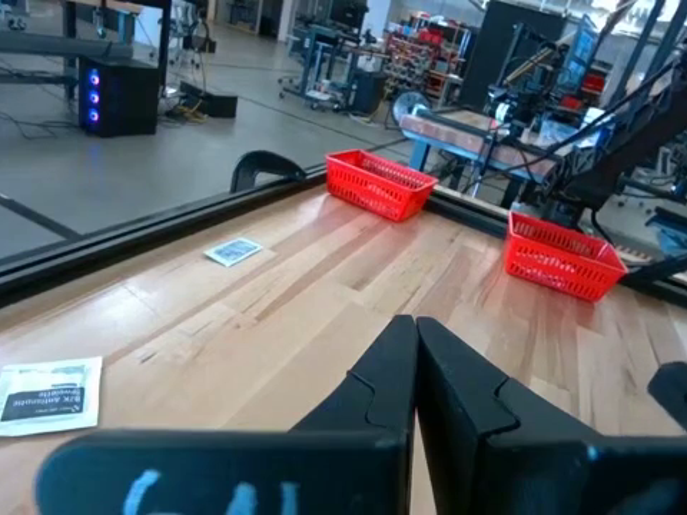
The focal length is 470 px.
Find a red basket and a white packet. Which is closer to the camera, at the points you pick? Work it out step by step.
Red basket: at (369, 180), depth: about 66.9 cm
White packet: at (46, 394), depth: about 26.9 cm
Compare the depths: 26.9 < 66.9
Closer to the camera: white packet
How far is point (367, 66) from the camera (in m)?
4.179
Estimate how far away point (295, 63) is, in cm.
490.3
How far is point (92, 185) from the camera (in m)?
2.540
